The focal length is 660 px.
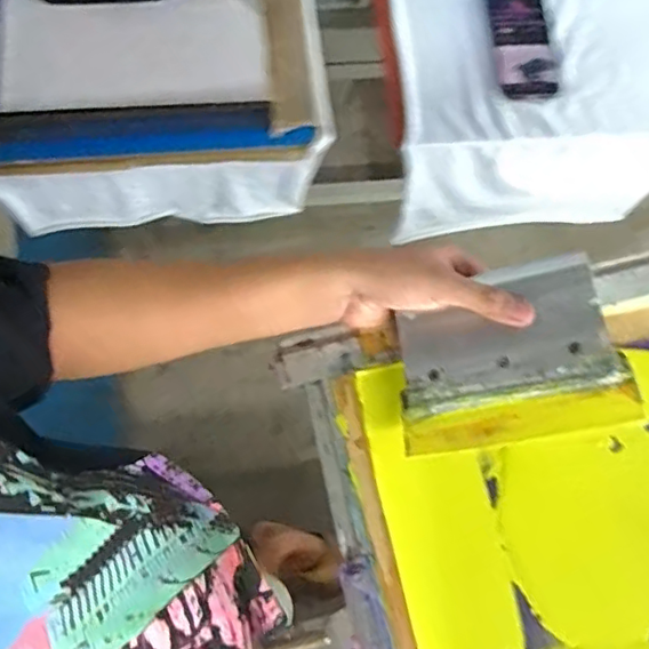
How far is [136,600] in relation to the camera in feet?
1.174

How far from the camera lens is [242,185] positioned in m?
0.860

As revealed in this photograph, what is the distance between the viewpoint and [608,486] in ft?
1.633

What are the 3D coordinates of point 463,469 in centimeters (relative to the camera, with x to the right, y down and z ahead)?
(10.5, 10.9, 50.1)

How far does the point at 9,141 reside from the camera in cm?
72.4

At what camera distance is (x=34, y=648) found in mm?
265

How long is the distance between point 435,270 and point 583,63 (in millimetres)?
559

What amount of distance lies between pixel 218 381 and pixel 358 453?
45.44 inches

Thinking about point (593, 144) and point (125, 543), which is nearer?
point (125, 543)

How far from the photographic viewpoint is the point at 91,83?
75.8 centimetres

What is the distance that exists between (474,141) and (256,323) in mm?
470

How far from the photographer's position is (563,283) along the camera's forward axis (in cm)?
45.3

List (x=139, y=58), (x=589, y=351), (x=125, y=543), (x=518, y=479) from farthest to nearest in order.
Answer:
(x=139, y=58) → (x=518, y=479) → (x=589, y=351) → (x=125, y=543)

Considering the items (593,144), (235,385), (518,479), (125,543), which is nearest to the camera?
(125,543)

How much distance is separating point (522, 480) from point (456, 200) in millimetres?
565

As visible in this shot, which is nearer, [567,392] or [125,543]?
[125,543]

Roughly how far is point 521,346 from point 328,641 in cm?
24.2

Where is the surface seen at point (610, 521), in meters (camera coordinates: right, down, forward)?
(0.212, 0.146, 0.494)

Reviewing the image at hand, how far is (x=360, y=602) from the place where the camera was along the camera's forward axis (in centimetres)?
46.3

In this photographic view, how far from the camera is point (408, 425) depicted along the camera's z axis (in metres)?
0.480

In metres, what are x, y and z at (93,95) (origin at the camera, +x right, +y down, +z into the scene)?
(-0.272, -0.270, 0.763)

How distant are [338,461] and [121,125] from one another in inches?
19.00

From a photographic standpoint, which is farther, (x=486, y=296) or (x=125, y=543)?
(x=486, y=296)
